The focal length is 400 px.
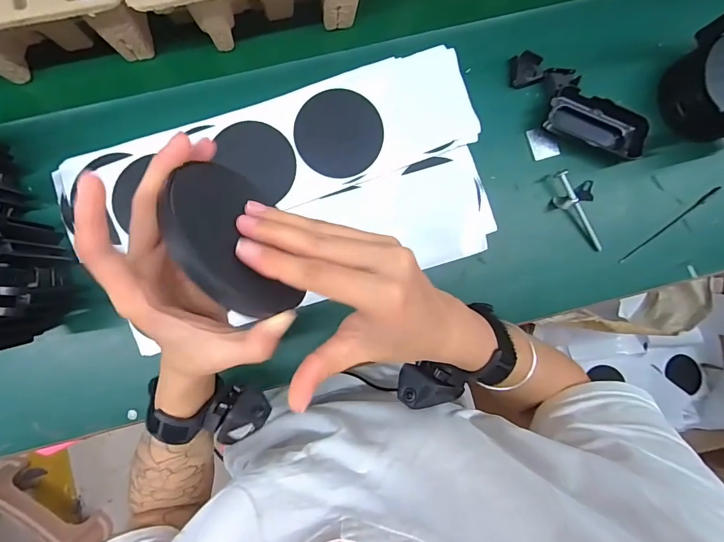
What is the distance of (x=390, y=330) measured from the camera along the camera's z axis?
21.1 cm

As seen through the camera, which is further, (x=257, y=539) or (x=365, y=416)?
(x=365, y=416)

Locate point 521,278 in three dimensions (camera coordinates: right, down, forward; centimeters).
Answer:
(18.1, 0.7, 47.7)

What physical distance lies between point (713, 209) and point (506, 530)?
0.468 metres

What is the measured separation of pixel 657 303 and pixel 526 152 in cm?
54.9

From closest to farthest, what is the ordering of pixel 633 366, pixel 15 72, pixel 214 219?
pixel 214 219
pixel 15 72
pixel 633 366

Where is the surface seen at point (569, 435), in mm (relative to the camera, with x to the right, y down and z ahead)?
(144, 114, 298)

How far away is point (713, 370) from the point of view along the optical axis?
3.350 ft

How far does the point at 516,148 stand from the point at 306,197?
9.74 inches

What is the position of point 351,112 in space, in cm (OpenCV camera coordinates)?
(-1.2, -17.1, 42.5)

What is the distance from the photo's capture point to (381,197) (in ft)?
1.581

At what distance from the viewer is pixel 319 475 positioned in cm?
28.4

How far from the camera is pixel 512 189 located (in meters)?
0.464

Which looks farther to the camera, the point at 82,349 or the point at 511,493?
the point at 82,349

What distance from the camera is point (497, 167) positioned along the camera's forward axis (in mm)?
464

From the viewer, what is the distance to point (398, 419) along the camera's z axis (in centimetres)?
31.9

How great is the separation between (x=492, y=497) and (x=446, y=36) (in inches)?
17.34

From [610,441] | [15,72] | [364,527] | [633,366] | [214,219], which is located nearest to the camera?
[214,219]

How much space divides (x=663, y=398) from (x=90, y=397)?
1.206 metres

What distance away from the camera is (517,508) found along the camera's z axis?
0.767 feet

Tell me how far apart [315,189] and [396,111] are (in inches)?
11.77

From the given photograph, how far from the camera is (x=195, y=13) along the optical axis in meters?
0.370

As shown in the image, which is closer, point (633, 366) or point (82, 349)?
point (82, 349)
